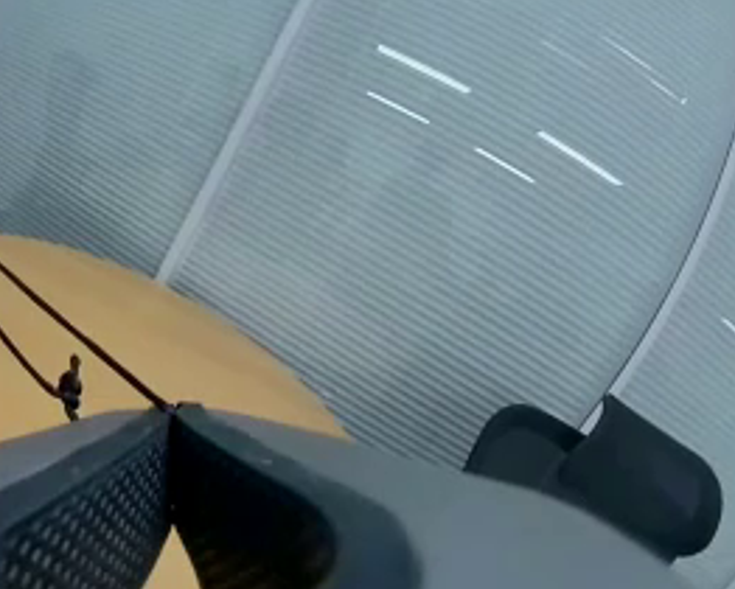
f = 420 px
From where the picture was taken, the point at column 138, row 43 is about 806 mm away.
The camera sees the point at column 410, row 287 at a depth of 993 mm.
From where the picture was taken, the point at column 461, row 293 is about 1000 mm away.
Measured from the camera, the point at column 287, row 444 is 90 mm away.
